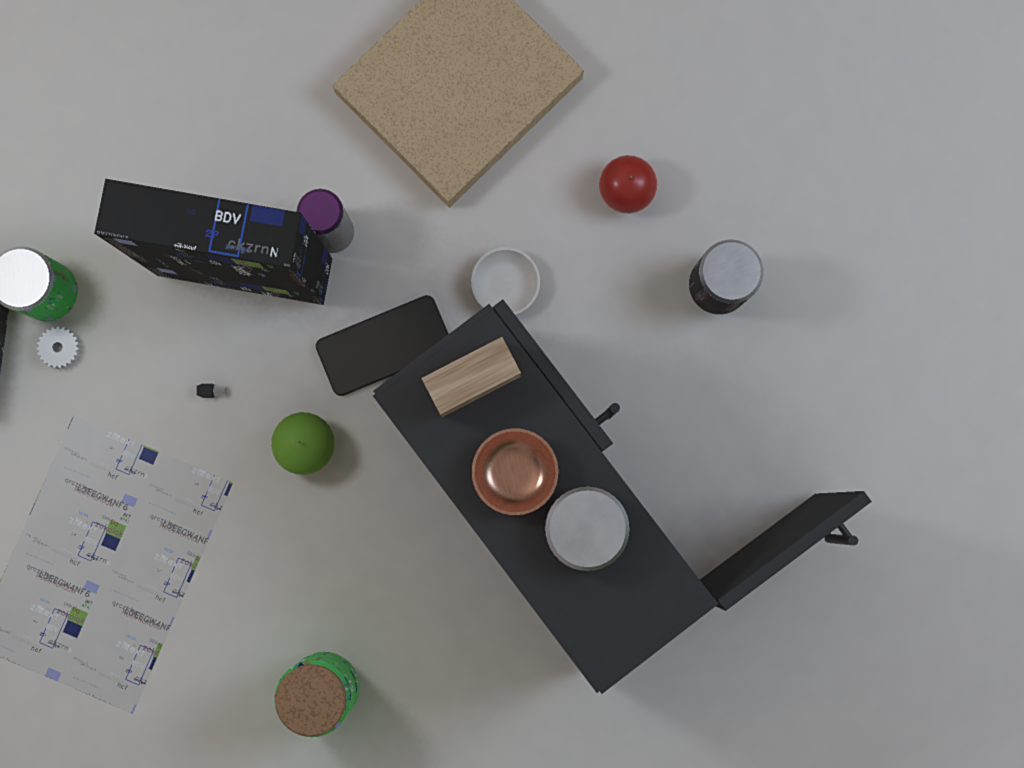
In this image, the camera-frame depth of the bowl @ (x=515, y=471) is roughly 1.59 metres.
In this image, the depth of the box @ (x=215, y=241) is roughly 1.58 metres.
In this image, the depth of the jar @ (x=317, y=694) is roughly 1.69 metres.
